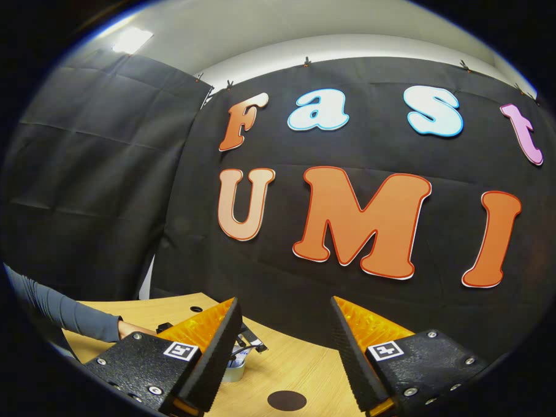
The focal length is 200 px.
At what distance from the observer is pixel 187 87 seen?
853mm

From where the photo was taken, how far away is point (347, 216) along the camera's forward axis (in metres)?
0.451

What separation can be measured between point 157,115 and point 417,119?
3.589 ft

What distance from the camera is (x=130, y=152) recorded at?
0.683 m

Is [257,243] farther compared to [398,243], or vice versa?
[257,243]

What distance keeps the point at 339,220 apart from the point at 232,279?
488 mm

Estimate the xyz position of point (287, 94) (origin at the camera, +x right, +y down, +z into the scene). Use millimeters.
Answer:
(32, -520, 664)

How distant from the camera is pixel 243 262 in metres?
0.660

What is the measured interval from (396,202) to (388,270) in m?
0.179

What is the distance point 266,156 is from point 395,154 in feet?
1.334

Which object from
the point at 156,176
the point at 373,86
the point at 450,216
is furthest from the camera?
the point at 156,176

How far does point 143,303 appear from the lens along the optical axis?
0.563m

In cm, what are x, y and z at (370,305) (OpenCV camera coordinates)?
(23.7, 28.2, 40.4)

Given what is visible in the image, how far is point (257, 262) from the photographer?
2.037ft

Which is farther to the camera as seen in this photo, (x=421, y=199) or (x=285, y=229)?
(x=285, y=229)

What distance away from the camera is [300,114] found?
60.2cm

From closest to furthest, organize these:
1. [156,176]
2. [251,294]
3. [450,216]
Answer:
[450,216], [251,294], [156,176]

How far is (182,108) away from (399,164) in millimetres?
1064

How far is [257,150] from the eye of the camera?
677 millimetres

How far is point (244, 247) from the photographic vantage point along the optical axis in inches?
25.94

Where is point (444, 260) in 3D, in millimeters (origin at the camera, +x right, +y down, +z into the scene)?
(375, 129, 308)

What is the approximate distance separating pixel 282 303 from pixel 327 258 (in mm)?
243

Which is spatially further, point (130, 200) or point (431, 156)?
point (130, 200)
